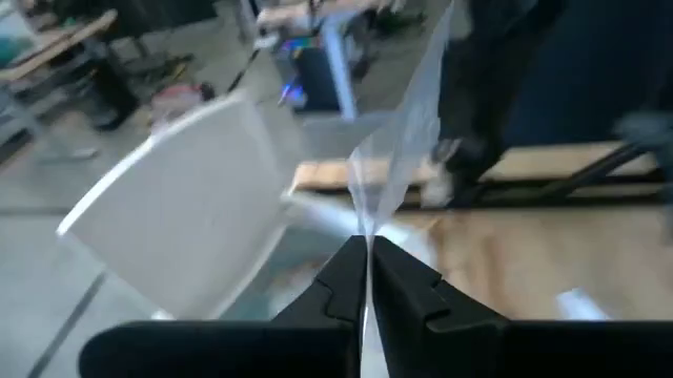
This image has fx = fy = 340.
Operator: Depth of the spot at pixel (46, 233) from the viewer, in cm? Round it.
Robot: 221 cm
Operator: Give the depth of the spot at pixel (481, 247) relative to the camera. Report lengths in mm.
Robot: 627 mm
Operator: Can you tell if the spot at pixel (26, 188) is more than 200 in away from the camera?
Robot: No
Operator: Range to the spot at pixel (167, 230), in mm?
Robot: 258 mm
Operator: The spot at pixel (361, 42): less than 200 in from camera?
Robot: Yes
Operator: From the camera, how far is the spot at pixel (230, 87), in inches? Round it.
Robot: 129 in
